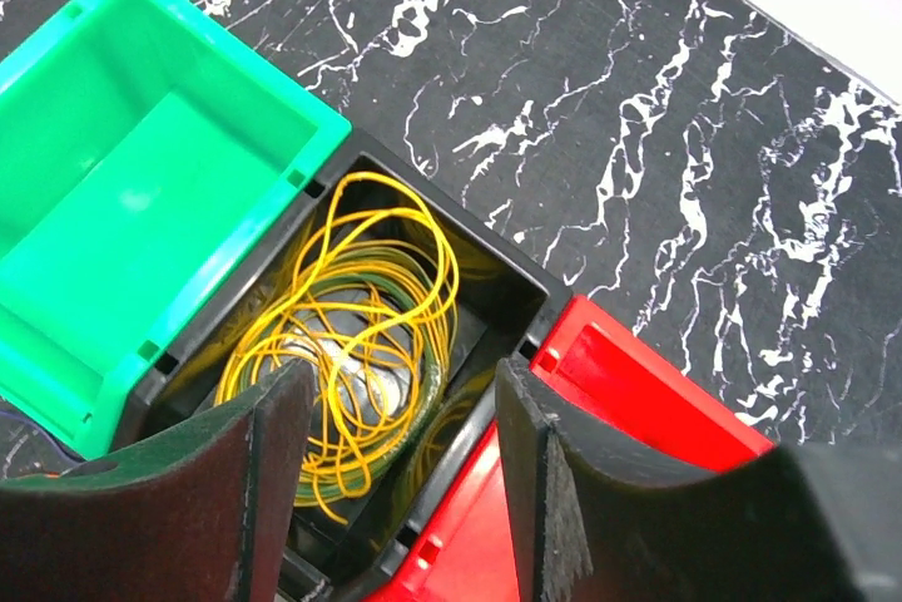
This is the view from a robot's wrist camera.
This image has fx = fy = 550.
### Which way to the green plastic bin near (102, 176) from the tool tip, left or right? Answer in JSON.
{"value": "left"}

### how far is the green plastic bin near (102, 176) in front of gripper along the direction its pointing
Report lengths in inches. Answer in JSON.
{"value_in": 6.0}

